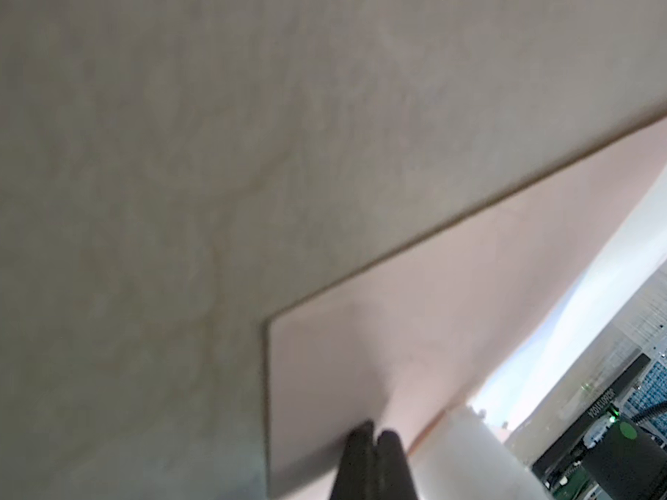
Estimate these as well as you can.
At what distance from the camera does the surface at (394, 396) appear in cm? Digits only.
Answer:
9.8
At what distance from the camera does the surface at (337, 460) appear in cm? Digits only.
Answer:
10.0
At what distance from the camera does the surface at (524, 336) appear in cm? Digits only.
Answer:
13.4
